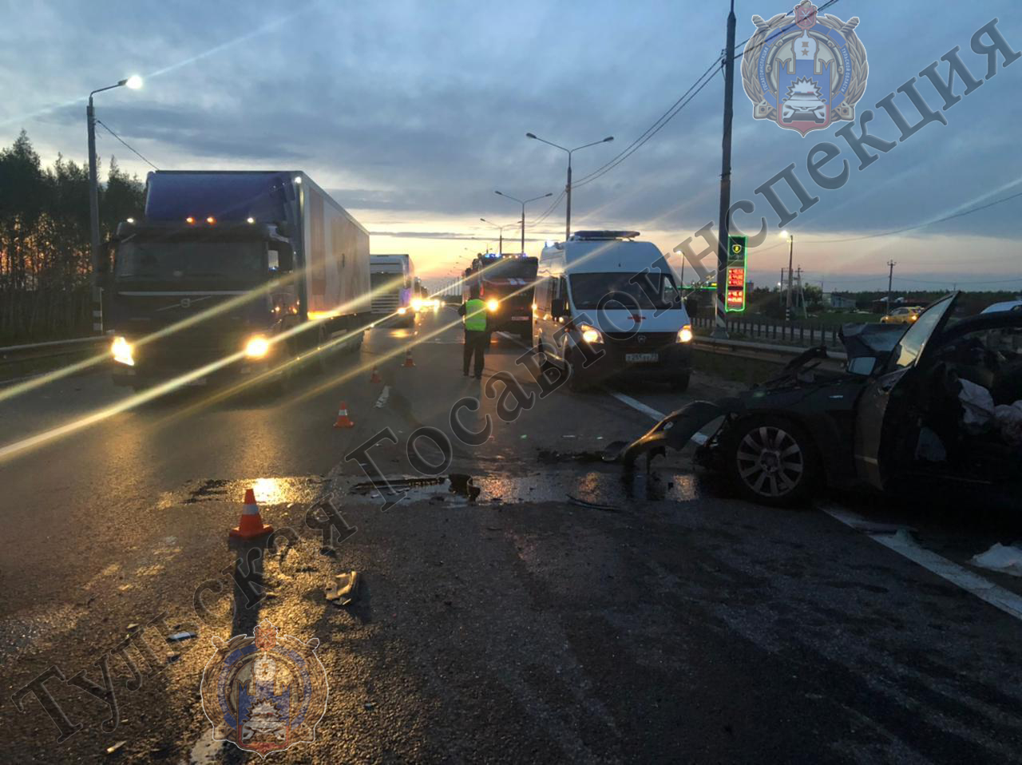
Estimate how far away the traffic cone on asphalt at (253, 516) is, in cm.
511.3
